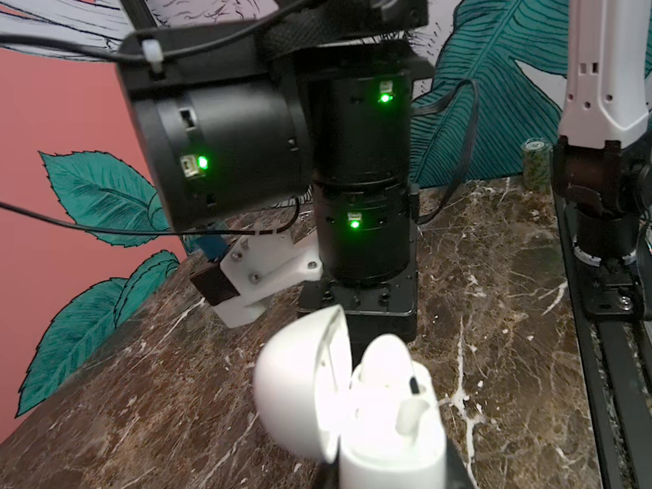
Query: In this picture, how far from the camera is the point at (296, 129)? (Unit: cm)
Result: 15.1 centimeters
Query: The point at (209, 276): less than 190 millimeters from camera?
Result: Nope
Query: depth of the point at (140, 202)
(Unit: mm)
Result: 829 millimeters
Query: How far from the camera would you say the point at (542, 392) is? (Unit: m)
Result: 0.306 meters
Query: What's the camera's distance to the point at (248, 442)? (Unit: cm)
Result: 40.2 centimeters
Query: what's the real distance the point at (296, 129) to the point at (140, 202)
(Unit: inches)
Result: 30.1 inches
